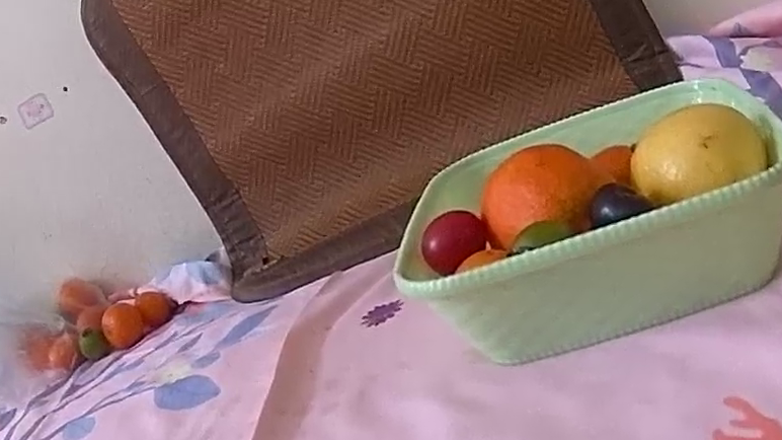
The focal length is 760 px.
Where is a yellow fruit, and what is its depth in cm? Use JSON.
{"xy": [695, 150], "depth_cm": 28.8}
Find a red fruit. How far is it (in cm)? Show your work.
Location: (454, 236)
Endpoints: (425, 260), (479, 219)
Span in pixels = √((479 − 425)² + (260 − 219)²) = 68 px
Actual span ≈ 2.9 cm
Distance = focal length × actual span / span in pixels = 760 × 2.9 / 68 = 32.4 cm
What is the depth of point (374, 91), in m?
0.556
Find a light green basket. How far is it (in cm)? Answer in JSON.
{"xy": [679, 260], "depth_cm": 27.6}
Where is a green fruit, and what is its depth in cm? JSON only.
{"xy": [543, 232], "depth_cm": 28.7}
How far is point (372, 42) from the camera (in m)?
0.539
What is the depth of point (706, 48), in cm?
51.4
